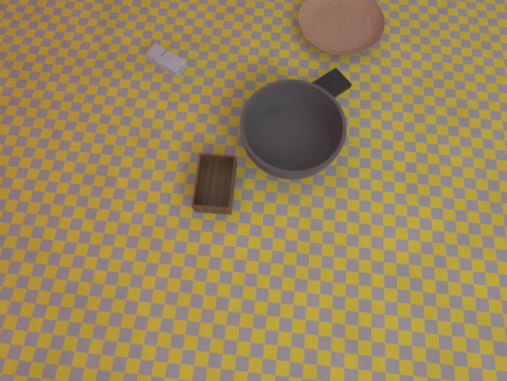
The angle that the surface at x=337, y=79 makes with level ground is 0°.
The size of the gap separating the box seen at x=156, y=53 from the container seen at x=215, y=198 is 14.4 cm.
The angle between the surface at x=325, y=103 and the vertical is 7°.
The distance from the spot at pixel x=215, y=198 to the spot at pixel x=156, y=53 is 24.6 cm.
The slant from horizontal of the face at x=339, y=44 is 0°.
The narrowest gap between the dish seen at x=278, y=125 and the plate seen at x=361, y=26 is 8.4 cm.
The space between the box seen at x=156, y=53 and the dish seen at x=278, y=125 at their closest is 13.0 cm.
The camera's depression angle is 71°.
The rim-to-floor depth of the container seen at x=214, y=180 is 2.5 cm.
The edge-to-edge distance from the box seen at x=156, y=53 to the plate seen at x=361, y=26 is 18.6 cm.
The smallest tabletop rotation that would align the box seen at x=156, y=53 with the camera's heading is 55°.
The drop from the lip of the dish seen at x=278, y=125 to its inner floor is 4.1 cm.
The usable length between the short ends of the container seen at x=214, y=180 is 7.0 cm.
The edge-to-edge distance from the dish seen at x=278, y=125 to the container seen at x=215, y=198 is 1.4 cm.
